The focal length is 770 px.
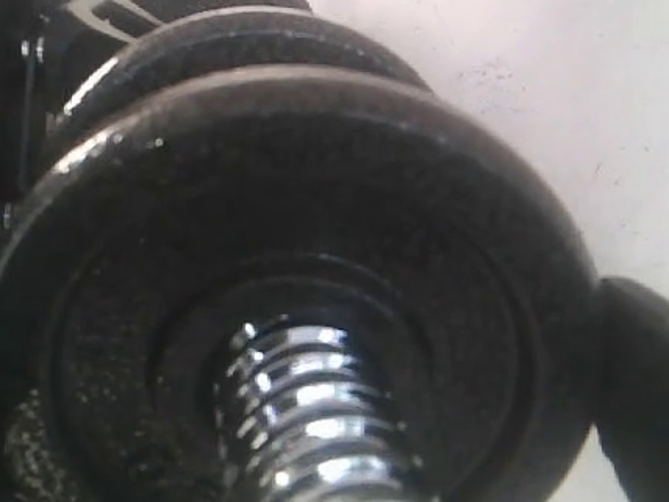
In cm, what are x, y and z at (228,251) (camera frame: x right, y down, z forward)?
(-1.3, 0.0, 9.3)

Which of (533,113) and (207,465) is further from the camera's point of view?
(533,113)

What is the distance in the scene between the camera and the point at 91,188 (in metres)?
0.087

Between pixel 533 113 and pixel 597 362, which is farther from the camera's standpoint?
pixel 533 113

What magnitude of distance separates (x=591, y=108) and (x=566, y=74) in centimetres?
1.1

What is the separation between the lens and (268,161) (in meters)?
0.089

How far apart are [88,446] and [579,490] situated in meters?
0.142

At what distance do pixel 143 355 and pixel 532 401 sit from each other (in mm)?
50

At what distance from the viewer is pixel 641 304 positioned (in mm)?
100

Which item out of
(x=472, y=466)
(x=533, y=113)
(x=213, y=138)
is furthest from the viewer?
(x=533, y=113)

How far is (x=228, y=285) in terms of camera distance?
0.310 feet

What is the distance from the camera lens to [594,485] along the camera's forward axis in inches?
7.89

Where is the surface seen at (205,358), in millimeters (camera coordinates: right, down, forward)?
(-16, 14, 97)

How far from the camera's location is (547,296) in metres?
0.099

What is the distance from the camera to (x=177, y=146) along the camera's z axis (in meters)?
0.087

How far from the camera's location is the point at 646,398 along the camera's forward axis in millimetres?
98

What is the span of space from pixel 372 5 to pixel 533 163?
0.268ft

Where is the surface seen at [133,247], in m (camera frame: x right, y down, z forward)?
(-0.024, 0.000, 0.091)

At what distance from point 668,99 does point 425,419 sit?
10.8cm

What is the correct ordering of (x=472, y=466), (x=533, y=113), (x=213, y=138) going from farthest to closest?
(x=533, y=113), (x=472, y=466), (x=213, y=138)

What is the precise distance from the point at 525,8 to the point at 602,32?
24mm

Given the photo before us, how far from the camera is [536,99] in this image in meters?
0.201

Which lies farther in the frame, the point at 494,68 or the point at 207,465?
the point at 494,68
